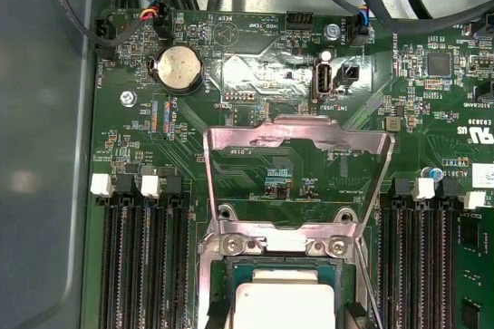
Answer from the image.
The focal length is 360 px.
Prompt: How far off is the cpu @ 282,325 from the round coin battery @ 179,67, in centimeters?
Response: 12.1 cm

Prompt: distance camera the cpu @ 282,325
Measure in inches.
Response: 5.9 in

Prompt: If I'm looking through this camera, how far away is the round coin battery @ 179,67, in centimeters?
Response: 16.2 cm

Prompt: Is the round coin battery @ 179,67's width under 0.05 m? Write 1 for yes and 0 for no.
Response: 1

